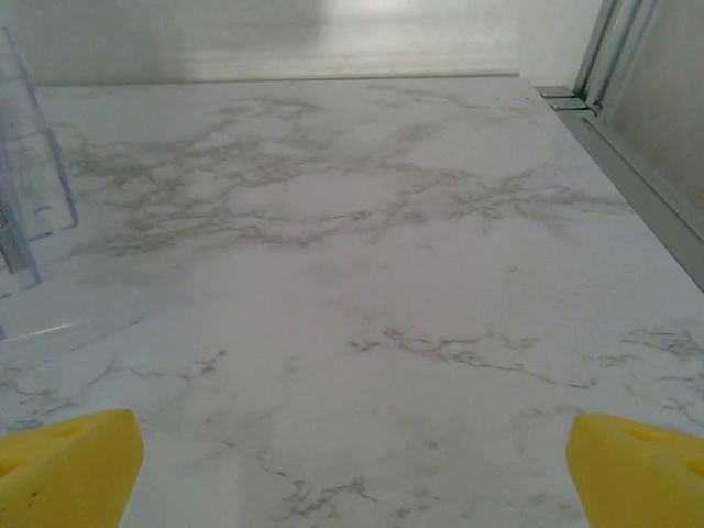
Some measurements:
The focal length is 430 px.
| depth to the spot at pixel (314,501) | 16.9cm |
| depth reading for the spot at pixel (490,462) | 17.9cm |
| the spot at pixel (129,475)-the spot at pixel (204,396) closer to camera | the spot at pixel (129,475) |
